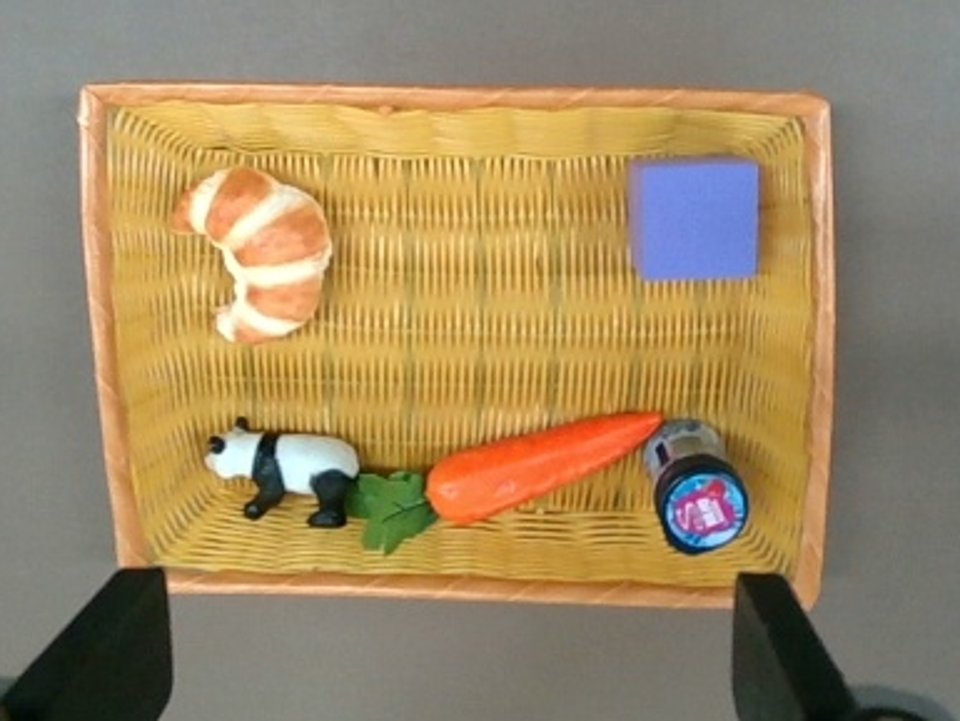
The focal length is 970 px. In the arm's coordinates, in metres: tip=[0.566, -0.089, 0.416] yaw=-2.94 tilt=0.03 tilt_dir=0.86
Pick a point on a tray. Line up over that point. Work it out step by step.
Tray: at (484, 315)
Where the gripper would land: (511, 295)
Gap right in the picture: about -0.017 m
Gap up in the picture: about -0.011 m
Picture right, in the arm's axes = (cos(yaw), sin(yaw)) = (cos(-2.94), sin(-2.94)) = (-0.980, -0.200)
Picture up, in the arm's axes = (-sin(yaw), cos(yaw)) = (0.200, -0.980)
Move = gap right * picture right + gap up * picture up = -0.017 * (-0.980, -0.200) + (-0.011) * (0.200, -0.980) = (0.014, 0.014) m
Target = tip + move = (0.566, -0.089) + (0.014, 0.014) = (0.580, -0.075) m
Distance to move = sqrt(0.014^2 + 0.014^2) = 0.01980 m
Lined up to begin with (within 0.02 m)? 0.01980 < 0.02, so yes
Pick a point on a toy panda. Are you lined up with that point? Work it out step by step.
Toy panda: at (300, 465)
Where the gripper would land: (511, 295)
Gap right in the picture: about -0.124 m
Gap up in the picture: about -0.093 m
Picture right, in the arm's axes = (cos(yaw), sin(yaw)) = (cos(-2.94), sin(-2.94)) = (-0.980, -0.200)
Picture up, in the arm's axes = (-sin(yaw), cos(yaw)) = (0.200, -0.980)
Move = gap right * picture right + gap up * picture up = -0.124 * (-0.980, -0.200) + (-0.093) * (0.200, -0.980) = (0.103, 0.116) m
Target = tip + move = (0.566, -0.089) + (0.103, 0.116) = (0.669, 0.027) m
Distance to move = sqrt(0.103^2 + 0.116^2) = 0.155 m
Lined up (within 0.02 m)? 0.155 >= 0.02, so no
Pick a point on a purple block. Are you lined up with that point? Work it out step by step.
Purple block: at (694, 205)
Where the gripper would land: (511, 295)
Gap right in the picture: about 0.098 m
Gap up in the picture: about 0.055 m
Picture right, in the arm's axes = (cos(yaw), sin(yaw)) = (cos(-2.94), sin(-2.94)) = (-0.980, -0.200)
Picture up, in the arm's axes = (-sin(yaw), cos(yaw)) = (0.200, -0.980)
Move = gap right * picture right + gap up * picture up = 0.098 * (-0.980, -0.200) + 0.055 * (0.200, -0.980) = (-0.085, -0.073) m
Target = tip + move = (0.566, -0.089) + (-0.085, -0.073) = (0.481, -0.162) m
Distance to move = sqrt((-0.085)^2 + (-0.073)^2) = 0.112 m
Lined up (within 0.02 m)? 0.112 >= 0.02, so no
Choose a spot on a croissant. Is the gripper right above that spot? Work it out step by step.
Croissant: at (268, 230)
Where the gripper would land: (511, 295)
Gap right in the picture: about -0.131 m
Gap up in the picture: about 0.045 m
Picture right, in the arm's axes = (cos(yaw), sin(yaw)) = (cos(-2.94), sin(-2.94)) = (-0.980, -0.200)
Picture up, in the arm's axes = (-sin(yaw), cos(yaw)) = (0.200, -0.980)
Move = gap right * picture right + gap up * picture up = -0.131 * (-0.980, -0.200) + 0.045 * (0.200, -0.980) = (0.137, -0.018) m
Target = tip + move = (0.566, -0.089) + (0.137, -0.018) = (0.703, -0.107) m
Distance to move = sqrt(0.137^2 + (-0.018)^2) = 0.138 m
Lined up (within 0.02 m)? 0.138 >= 0.02, so no
